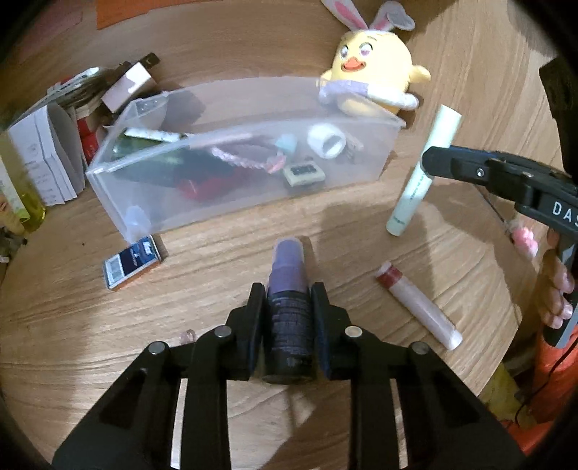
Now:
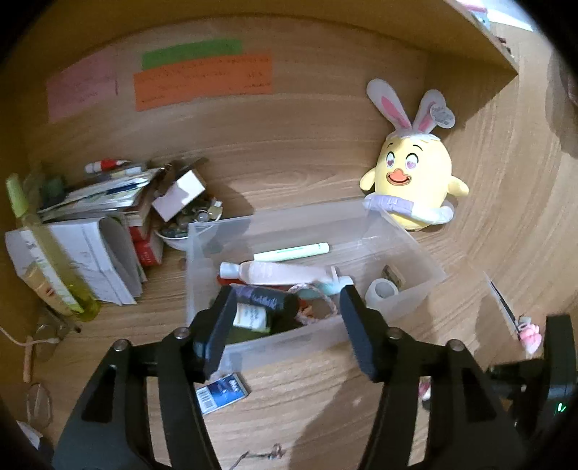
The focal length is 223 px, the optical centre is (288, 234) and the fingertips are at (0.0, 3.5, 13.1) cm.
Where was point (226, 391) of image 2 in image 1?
[137, 257]
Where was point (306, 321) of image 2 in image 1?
[235, 161]
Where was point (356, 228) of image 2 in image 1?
[311, 116]
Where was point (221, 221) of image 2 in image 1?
[161, 94]
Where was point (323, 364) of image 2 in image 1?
[260, 222]
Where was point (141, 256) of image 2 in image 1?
[86, 150]
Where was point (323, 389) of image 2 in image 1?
[258, 251]
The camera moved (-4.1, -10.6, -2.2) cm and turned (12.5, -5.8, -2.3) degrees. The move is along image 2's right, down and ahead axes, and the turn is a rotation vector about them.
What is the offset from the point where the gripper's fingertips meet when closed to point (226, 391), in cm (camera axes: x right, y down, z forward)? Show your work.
In image 1: (137, 257)
Lens distortion: too large to triangulate
Depth ≈ 16.6 cm
Right of the camera ≈ -5.9 cm
Down from the camera ≈ 15.0 cm
From the fingertips = (right, down, depth) − fingertips = (-5.9, 15.0, 16.6) − (0.0, 3.5, 13.1) = (-5.9, 11.5, 3.5) cm
If I closed now, would that point be between the fingertips? no
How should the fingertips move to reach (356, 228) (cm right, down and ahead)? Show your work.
In image 1: (311, 116)
Lens distortion: too large to triangulate
Depth ≈ 33.8 cm
Right of the camera ≈ 10.6 cm
Down from the camera ≈ -0.9 cm
From the fingertips = (right, down, depth) − fingertips = (10.6, -0.9, 33.8) − (0.0, 3.5, 13.1) = (10.6, -4.4, 20.7) cm
If I closed now, would that point be between the fingertips? no
